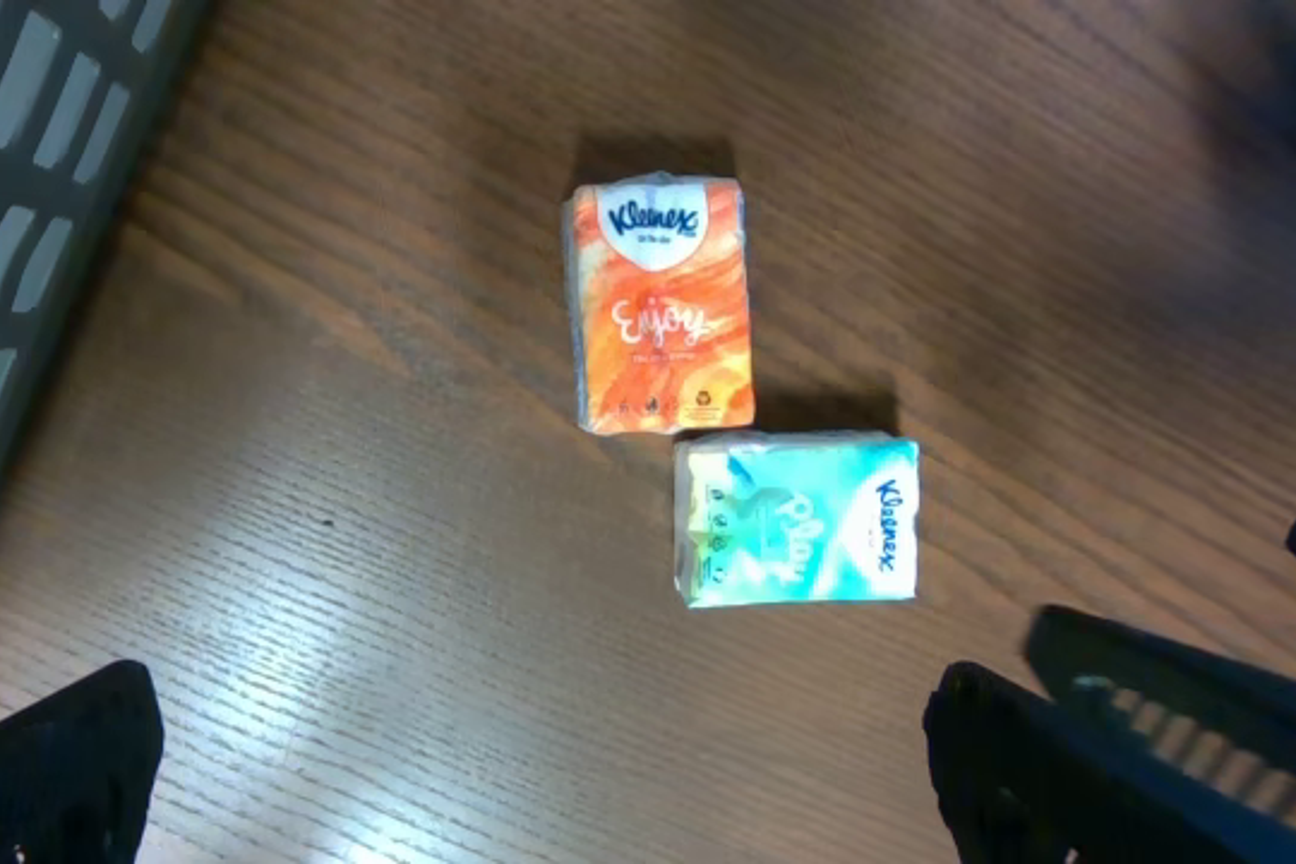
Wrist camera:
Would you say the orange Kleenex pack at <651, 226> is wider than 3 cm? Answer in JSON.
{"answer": true}
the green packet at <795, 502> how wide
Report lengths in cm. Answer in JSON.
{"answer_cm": 5.1}
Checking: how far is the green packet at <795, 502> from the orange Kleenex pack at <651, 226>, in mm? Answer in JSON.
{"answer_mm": 94}
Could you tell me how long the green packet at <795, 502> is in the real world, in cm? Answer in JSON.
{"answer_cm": 7.4}
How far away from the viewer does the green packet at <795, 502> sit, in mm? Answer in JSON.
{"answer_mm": 237}
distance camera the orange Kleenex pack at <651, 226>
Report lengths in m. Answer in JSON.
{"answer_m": 0.229}
